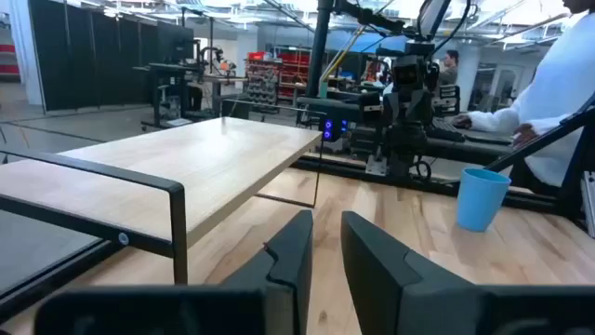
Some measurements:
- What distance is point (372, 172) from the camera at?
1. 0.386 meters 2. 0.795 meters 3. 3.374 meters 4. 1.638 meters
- 2
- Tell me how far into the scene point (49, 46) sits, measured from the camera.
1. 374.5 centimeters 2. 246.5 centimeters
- 1
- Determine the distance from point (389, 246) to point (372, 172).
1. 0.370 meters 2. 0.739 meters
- 2
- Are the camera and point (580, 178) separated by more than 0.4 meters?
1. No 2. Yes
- 2
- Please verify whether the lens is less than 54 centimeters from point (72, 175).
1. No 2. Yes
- 2
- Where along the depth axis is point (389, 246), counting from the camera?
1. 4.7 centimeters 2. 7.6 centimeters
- 2
